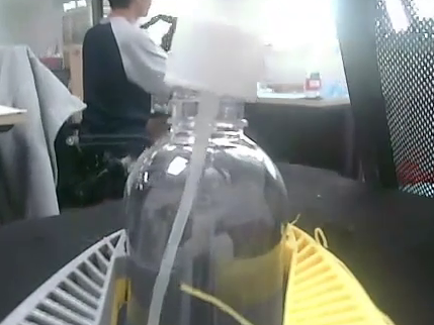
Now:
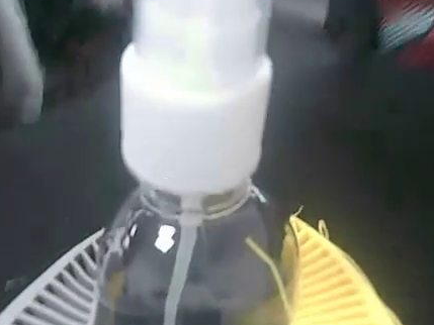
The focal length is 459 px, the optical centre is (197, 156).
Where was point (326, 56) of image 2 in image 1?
[348, 188]
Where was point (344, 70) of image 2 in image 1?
[367, 198]
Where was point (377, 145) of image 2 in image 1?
[406, 255]
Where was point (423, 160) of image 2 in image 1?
out of view
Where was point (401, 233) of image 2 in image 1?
out of view
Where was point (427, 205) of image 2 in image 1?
out of view
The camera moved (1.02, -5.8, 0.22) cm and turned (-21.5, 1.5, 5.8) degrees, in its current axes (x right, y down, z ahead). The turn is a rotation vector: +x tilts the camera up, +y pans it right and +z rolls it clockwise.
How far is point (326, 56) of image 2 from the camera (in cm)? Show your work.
In image 1: (348, 188)
Lens distortion: small
Corrected for the turn = (348, 188) rotated by (21.5, -1.5, -5.8) degrees = (336, -4)
Shift in y = -4 - 56 = -60 px
Pixels from centre = -4 - 156 = -160 px
Depth = (focal length · move down - pixels from centre · move ahead) / shift = (459 · (-5.8) - (-160) · 0.22) / (-60) = (-2662.2 - (-35.2)) / (-60) = -2627 / (-60) = 43.8 cm
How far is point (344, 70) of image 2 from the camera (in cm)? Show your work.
In image 1: (367, 198)
Lens distortion: small
Corrected for the turn = (367, 198) rotated by (21.5, -1.5, -5.8) degrees = (355, 5)
Shift in y = 5 - 70 = -65 px
Pixels from centre = 5 - 156 = -151 px
Depth = (focal length · move down - pixels from centre · move ahead) / shift = (459 · (-5.8) - (-151) · 0.22) / (-65) = (-2662.2 - (-33.22)) / (-65) = -2628.98 / (-65) = 40.4 cm
